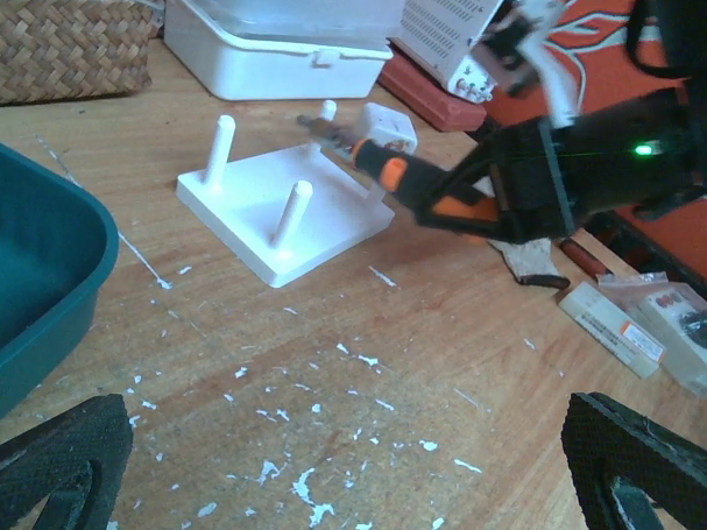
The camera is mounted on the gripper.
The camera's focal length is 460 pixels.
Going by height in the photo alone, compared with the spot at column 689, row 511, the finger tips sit higher.
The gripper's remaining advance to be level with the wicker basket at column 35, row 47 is 29.3 cm.
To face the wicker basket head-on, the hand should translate 23.2 cm to the left and 6.8 cm up.
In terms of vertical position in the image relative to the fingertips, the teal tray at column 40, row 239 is further up.
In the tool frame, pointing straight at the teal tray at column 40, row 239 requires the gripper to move down.
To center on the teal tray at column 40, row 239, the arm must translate left.
